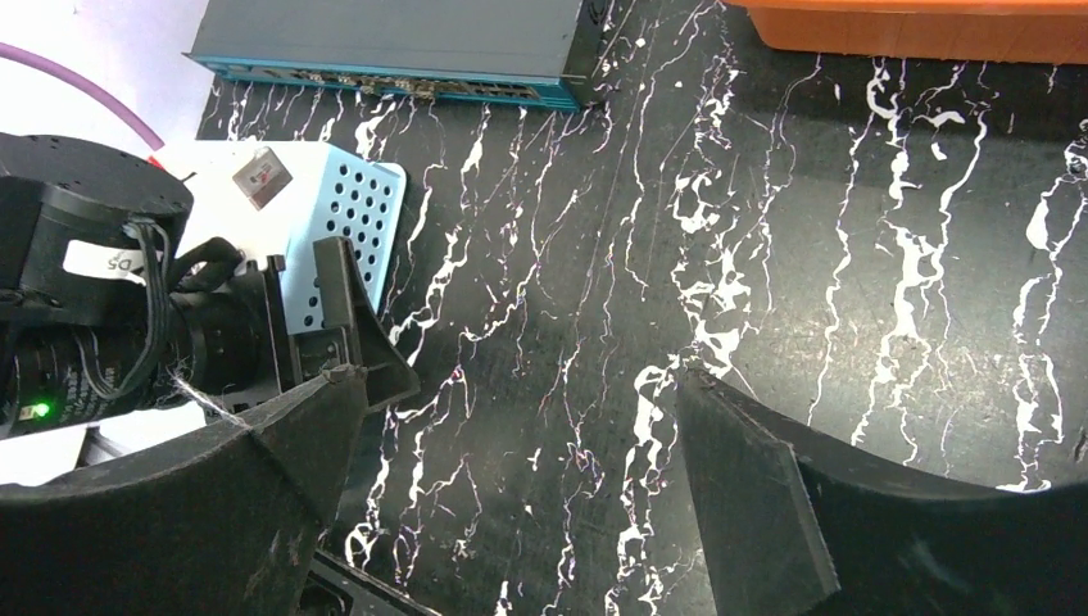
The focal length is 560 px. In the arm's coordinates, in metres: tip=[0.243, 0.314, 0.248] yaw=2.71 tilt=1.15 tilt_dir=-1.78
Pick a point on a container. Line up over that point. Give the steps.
Container: pixel (1006, 31)
Going straight down, the gripper lands at: (693, 411)
Offset right in the picture ≈ 0.179 m
Offset up in the picture ≈ 0.181 m
Picture right, in the arm's axes = (cos(yaw), sin(yaw)) = (cos(2.71), sin(2.71)) = (-0.908, 0.418)
Picture up, in the arm's axes = (-sin(yaw), cos(yaw)) = (-0.418, -0.908)
Move = offset right × picture right + offset up × picture up = 0.179 × (-0.908, 0.418) + 0.181 × (-0.418, -0.908) = (-0.238, -0.090) m
New position = tip + move = (0.243, 0.314) + (-0.238, -0.090) = (0.005, 0.224) m
Distance to move = √((-0.238)² + (-0.090)²) = 0.254 m
Lined up to begin with (within 0.02 m)? 0.254 ≥ 0.02, so no
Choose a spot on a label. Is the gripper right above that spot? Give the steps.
Label: pixel (96, 262)
Going straight down, the gripper lands at: (693, 411)
Offset right in the picture ≈ -0.162 m
Offset up in the picture ≈ 0.050 m
Picture right, in the arm's axes = (cos(yaw), sin(yaw)) = (cos(2.71), sin(2.71)) = (-0.908, 0.418)
Picture up, in the arm's axes = (-sin(yaw), cos(yaw)) = (-0.418, -0.908)
Move = offset right × picture right + offset up × picture up = -0.162 × (-0.908, 0.418) + 0.050 × (-0.418, -0.908) = (0.126, -0.113) m
New position = tip + move = (0.243, 0.314) + (0.126, -0.113) = (0.369, 0.201) m
Distance to move = √(0.126² + (-0.113)²) = 0.169 m
Lined up (within 0.02 m)? 0.169 ≥ 0.02, so no
